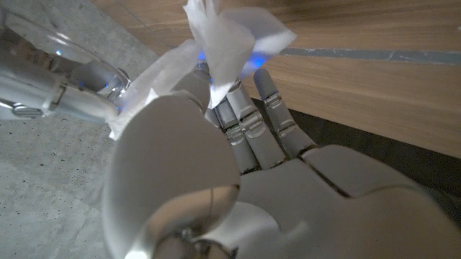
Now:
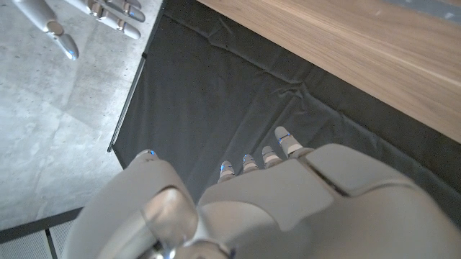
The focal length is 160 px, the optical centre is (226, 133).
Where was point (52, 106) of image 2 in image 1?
[82, 202]
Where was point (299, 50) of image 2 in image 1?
[351, 122]
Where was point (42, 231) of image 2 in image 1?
out of view
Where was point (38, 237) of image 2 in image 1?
out of view
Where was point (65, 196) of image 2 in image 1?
out of view
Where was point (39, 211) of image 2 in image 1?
out of view
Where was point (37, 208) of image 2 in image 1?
out of view
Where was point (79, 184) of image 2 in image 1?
out of view
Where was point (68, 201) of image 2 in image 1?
out of view
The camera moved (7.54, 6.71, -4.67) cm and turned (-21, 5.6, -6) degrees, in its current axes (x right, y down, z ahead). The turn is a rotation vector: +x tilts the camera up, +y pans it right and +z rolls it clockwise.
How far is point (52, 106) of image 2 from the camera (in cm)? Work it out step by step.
Match in image 1: (82, 202)
Lens distortion: small, but non-square pixels can throw off triangulation
Estimated depth ~ 75.7 cm
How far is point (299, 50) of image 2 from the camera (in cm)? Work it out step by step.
Match in image 1: (351, 122)
Lens distortion: small, but non-square pixels can throw off triangulation
Estimated depth ~ 42.8 cm
